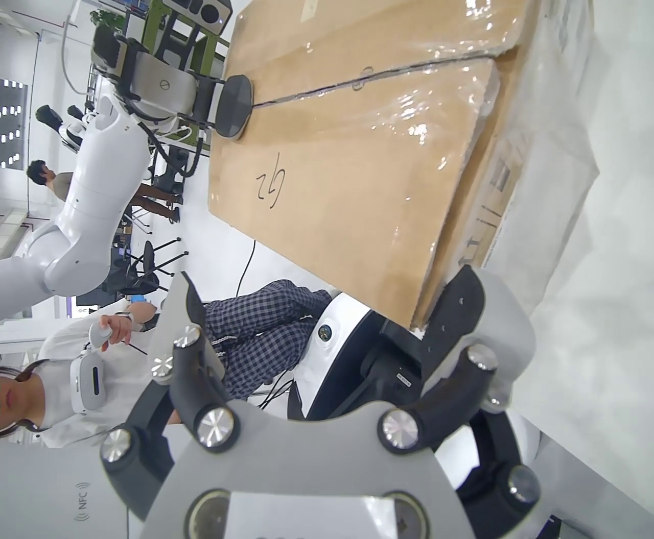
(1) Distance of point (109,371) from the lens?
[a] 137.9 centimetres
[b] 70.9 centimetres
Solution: b
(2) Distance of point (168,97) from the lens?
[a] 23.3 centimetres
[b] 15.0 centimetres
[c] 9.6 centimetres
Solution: a
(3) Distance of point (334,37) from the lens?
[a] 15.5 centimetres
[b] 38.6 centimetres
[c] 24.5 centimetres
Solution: a
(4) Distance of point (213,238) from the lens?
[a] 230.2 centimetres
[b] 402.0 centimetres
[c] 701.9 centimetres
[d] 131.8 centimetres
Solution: a
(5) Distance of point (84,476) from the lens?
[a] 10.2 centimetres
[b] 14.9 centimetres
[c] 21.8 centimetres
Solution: c
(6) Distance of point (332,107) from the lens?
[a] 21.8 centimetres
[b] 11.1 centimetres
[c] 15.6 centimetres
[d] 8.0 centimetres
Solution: c
